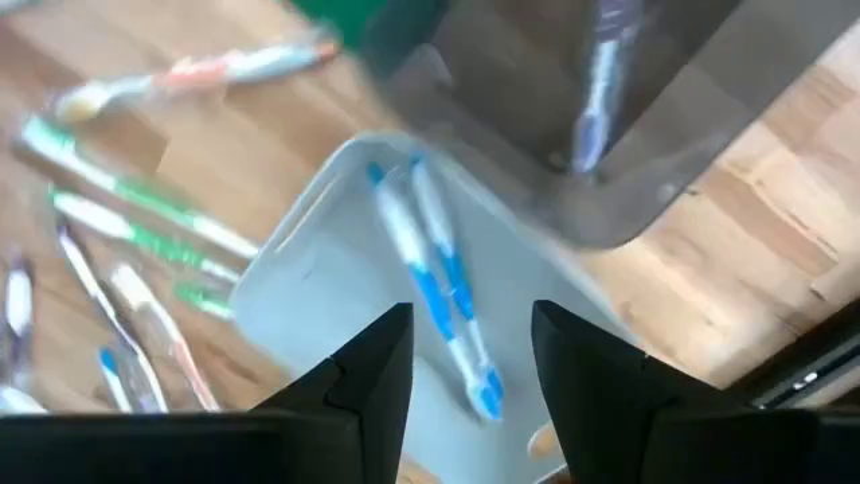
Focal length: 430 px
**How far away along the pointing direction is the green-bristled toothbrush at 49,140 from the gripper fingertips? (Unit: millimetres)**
roughly 194 mm

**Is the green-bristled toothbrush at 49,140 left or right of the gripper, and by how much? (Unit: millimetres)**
left 271 mm

